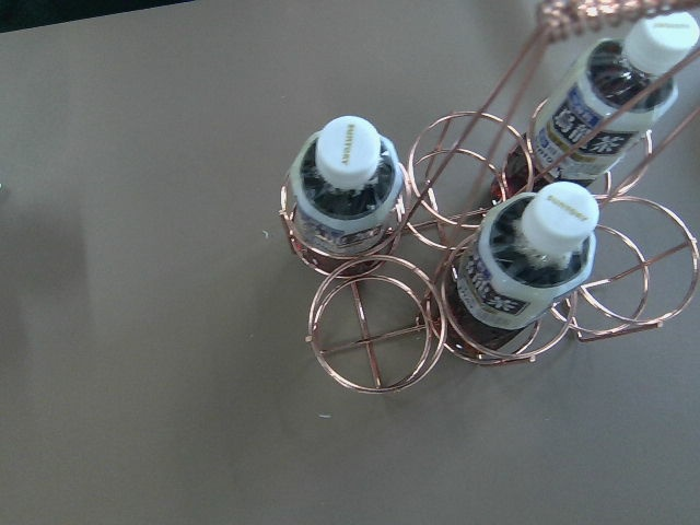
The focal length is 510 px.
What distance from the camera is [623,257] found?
0.455m

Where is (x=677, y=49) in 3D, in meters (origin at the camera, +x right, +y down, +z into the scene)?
(0.186, -0.123, 0.287)

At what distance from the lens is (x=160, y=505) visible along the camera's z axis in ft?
1.302

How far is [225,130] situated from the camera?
0.483 m

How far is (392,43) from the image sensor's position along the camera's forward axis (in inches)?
20.11

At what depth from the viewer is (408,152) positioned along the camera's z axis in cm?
47.9

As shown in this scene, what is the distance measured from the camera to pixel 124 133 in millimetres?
481

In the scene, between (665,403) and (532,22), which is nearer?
(665,403)

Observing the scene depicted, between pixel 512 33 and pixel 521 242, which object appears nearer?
pixel 521 242

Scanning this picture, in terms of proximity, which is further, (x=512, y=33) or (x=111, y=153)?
(x=512, y=33)

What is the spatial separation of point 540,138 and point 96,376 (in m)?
0.400

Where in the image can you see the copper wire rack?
(375,340)

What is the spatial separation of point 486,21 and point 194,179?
1.094 ft

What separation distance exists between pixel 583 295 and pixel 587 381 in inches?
2.87

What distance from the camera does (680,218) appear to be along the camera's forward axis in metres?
0.465

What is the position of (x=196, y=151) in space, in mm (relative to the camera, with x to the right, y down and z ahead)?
(-144, -107, 477)

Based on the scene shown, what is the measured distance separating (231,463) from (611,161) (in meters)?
0.365

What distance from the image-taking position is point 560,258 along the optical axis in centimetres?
27.7
